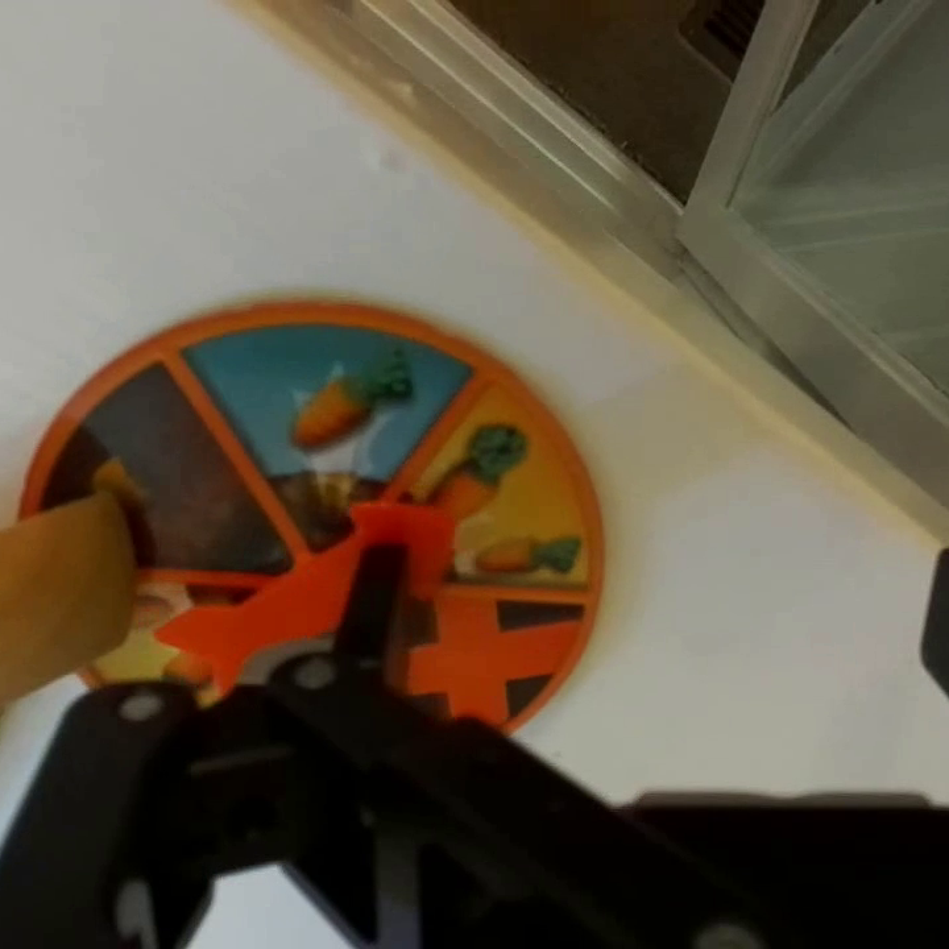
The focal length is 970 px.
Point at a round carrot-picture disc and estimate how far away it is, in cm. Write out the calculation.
Pixel: (291, 410)
Edges: (28, 475), (599, 533)
Size in pixels = √((599 − 28)² + (533 − 475)²) = 574 px
Physical size ≈ 9.3 cm
Depth = focal length × physical size ÷ size in pixels = 970 × 9.3 ÷ 574 = 15.7 cm
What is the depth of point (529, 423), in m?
0.155
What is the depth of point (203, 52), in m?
0.126
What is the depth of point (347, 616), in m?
0.132
